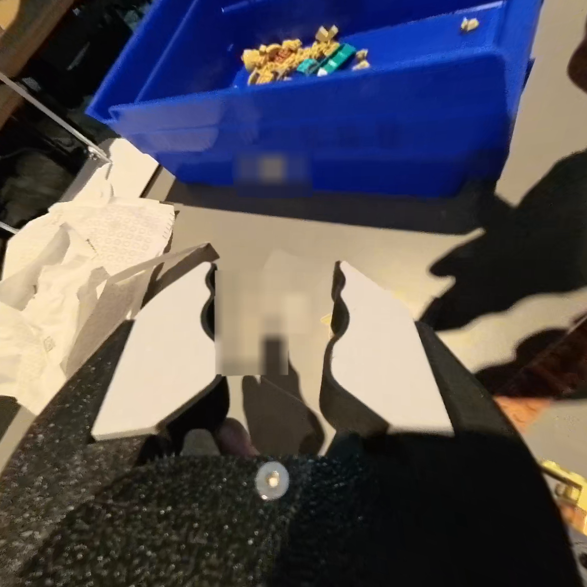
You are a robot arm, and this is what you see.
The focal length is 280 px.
real distance the point at 512,246 to the point at 274,121 = 160 millimetres
distant one of the point at 402,40, the point at 512,246 = the point at 402,40
the point at 234,581 → the point at 564,185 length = 242 millimetres
front-most of the point at 564,185, the point at 171,216 = the point at 564,185
Euclidean distance the point at 402,40 to the point at 106,367 = 347 millimetres
the point at 106,367 depth value = 71 millimetres
